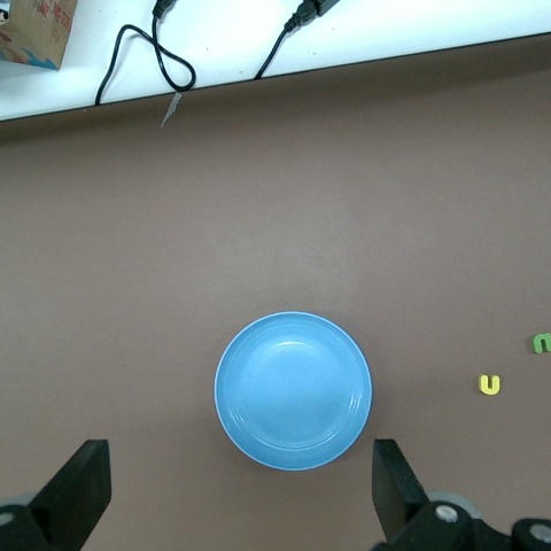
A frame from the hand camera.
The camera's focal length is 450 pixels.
Quick check: fingertips to the blue plate at pixel (294, 383), along the approach axis, how far, in cm? Number only.

40.5

How far does the blue plate at pixel (294, 383) sit to either side of the jaws, in cm? Number only. Count right as positive.

4.0

